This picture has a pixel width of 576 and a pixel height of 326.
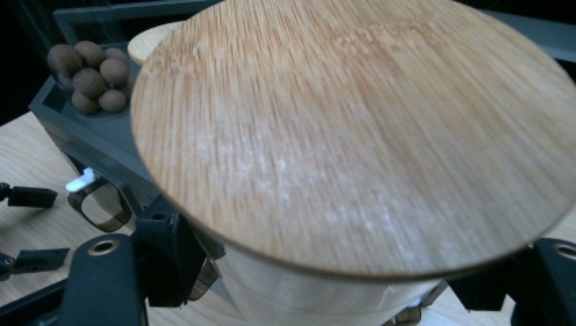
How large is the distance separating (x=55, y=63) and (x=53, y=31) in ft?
0.08

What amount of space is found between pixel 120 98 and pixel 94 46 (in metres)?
0.04

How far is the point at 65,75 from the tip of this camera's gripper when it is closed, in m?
0.23

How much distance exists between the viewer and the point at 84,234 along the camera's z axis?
32.6 centimetres

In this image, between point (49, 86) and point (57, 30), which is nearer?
point (57, 30)

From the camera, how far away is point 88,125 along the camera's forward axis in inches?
10.06

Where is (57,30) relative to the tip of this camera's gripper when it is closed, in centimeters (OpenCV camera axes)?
(-17.5, -10.2, 9.9)

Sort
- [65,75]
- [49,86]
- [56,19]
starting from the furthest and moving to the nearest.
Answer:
1. [49,86]
2. [65,75]
3. [56,19]

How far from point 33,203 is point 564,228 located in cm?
59.3

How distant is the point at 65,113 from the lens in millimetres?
265

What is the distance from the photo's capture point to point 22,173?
390 millimetres

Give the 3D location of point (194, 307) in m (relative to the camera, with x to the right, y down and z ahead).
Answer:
(-0.086, 0.134, 0.272)

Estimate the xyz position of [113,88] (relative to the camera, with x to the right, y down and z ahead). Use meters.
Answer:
(-0.151, -0.064, 0.255)

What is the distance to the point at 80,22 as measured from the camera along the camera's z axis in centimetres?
21.9

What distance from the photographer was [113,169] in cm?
21.1

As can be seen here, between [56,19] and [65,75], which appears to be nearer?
[56,19]

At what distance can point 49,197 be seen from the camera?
339mm

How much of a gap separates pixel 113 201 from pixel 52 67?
0.12 meters

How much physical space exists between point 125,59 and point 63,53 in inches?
1.79

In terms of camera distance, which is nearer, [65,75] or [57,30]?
[57,30]

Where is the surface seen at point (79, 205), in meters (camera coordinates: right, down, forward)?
(-0.163, 0.034, 0.229)

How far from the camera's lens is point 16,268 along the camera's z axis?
0.855 feet

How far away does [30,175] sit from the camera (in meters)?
0.39

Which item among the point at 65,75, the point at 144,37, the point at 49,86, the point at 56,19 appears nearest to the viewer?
the point at 144,37

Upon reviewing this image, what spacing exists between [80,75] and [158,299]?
0.23 meters
